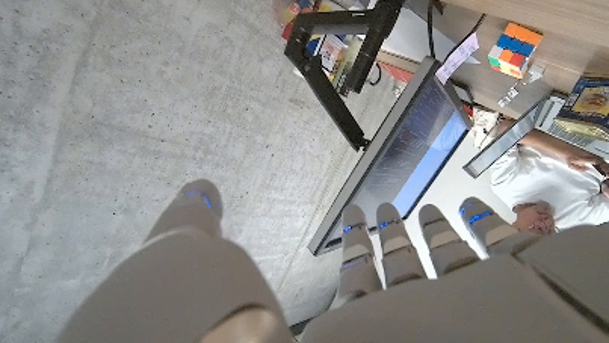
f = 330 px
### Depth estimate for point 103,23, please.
0.839 metres

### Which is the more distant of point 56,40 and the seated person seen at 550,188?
the seated person seen at 550,188

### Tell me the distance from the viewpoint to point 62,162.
0.902 metres

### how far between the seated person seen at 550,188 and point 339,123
1.118 metres

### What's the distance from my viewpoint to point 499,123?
1.427 metres

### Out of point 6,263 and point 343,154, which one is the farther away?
point 343,154

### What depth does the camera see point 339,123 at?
0.852 metres

